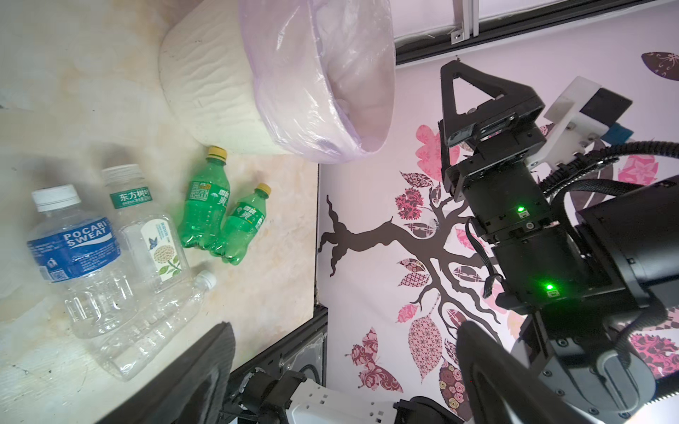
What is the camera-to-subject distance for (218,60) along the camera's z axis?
0.28 m

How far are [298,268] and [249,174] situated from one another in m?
0.28

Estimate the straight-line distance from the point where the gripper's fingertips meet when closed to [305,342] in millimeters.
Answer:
690

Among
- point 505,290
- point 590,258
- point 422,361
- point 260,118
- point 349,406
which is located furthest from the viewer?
point 422,361

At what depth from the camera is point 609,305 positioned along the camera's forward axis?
178 mm

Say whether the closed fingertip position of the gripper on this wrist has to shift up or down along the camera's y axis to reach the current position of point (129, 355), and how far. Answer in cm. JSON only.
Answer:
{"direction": "down", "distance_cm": 13.1}

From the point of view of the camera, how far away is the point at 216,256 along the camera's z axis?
0.43 m

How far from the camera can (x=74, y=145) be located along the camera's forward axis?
0.29m

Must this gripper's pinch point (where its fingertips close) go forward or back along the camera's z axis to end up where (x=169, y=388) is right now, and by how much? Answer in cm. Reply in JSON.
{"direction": "back", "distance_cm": 3.2}

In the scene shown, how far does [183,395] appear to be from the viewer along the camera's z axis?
6.8 cm

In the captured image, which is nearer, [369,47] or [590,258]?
[590,258]

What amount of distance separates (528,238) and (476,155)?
0.07m

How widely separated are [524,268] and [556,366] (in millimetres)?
76

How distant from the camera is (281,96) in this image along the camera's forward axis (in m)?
0.24

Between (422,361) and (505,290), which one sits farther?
(422,361)

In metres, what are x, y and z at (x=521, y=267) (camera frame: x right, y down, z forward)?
(0.147, 0.051, 0.196)

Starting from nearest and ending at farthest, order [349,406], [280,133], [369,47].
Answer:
[280,133], [349,406], [369,47]

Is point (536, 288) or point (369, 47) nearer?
point (536, 288)

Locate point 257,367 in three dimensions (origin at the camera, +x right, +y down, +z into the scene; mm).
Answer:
(-192, 347, 528)

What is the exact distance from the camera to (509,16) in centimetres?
54.9

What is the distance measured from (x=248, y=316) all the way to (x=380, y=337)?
1.292 ft

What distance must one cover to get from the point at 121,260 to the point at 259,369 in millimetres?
383

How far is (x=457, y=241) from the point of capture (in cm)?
60.9

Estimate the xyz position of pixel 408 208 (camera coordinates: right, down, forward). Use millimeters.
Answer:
(186, 17, 671)

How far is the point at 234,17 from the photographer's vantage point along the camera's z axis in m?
0.25

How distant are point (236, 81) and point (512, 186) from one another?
308 millimetres

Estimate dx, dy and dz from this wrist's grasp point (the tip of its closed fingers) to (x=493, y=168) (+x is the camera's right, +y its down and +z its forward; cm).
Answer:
(12.9, -7.8, 10.9)
